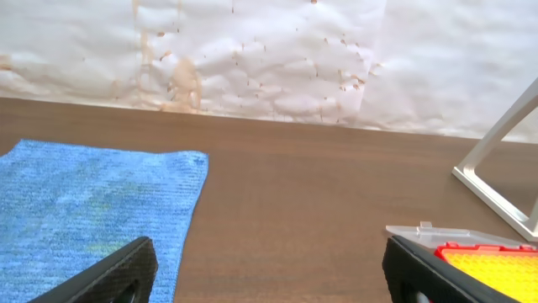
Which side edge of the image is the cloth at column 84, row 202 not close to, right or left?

right

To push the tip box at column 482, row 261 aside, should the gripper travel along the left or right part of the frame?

right

